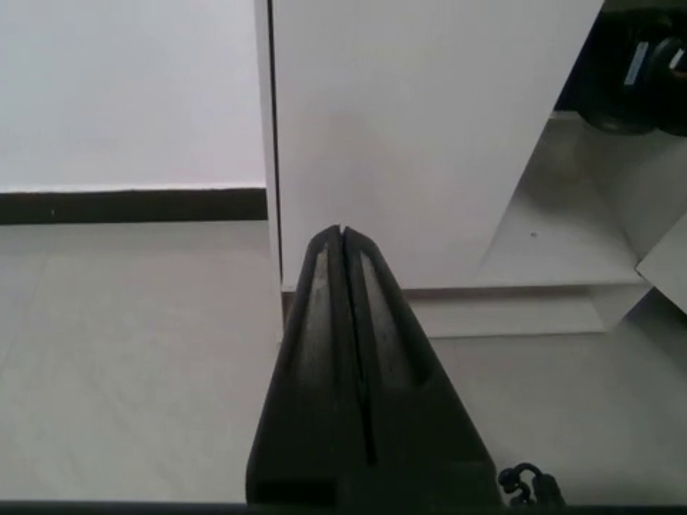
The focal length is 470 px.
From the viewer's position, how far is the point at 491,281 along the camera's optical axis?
651mm

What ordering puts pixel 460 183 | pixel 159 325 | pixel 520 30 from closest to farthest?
pixel 520 30 → pixel 460 183 → pixel 159 325

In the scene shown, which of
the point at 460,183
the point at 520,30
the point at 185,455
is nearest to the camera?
the point at 520,30

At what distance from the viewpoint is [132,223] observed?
83.3 cm

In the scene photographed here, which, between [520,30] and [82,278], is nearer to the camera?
[520,30]

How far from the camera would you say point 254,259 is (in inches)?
32.06

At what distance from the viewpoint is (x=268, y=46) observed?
0.360m

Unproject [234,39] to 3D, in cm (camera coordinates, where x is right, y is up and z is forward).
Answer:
(-15.3, 30.2, 63.1)

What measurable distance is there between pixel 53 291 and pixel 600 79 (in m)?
0.821

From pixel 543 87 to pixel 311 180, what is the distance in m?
0.227

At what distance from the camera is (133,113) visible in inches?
27.28

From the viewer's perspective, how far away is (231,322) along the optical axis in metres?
0.735

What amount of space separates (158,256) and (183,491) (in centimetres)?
39.6

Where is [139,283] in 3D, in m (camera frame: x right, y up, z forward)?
(-0.348, -0.045, 0.759)

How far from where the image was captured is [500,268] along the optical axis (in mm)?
667

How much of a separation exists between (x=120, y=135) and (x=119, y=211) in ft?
0.505

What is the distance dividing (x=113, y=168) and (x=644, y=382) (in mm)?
922

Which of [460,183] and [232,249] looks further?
[232,249]

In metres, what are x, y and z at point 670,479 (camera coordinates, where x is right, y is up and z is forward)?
(0.441, -0.302, 0.658)

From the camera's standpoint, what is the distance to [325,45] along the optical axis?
0.370 m

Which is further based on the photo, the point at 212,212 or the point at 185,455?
the point at 212,212

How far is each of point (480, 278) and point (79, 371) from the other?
1.961 ft

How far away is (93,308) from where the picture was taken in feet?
2.370
